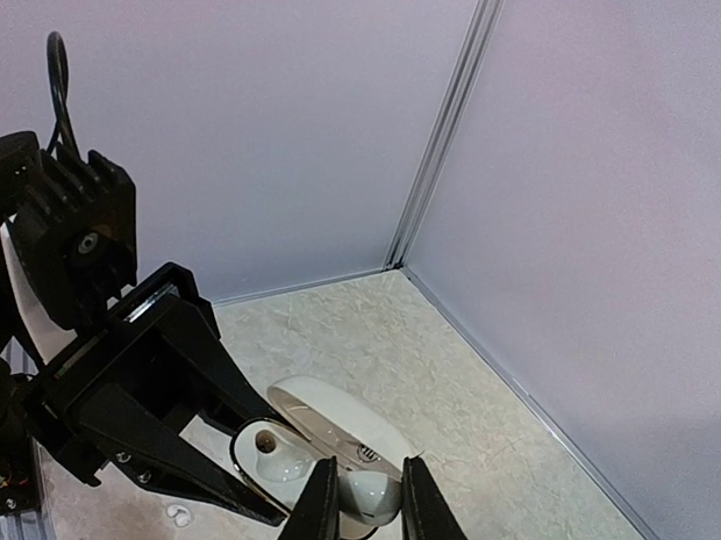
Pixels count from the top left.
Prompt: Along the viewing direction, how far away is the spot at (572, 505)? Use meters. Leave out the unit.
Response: 0.465

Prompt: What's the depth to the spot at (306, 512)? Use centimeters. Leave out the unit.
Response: 6.7

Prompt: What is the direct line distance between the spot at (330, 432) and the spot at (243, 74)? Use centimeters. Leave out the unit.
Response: 48.9

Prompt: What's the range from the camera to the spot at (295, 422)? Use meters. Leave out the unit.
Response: 0.116

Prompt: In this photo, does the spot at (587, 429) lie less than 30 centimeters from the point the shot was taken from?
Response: no

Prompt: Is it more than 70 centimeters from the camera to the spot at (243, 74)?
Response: no

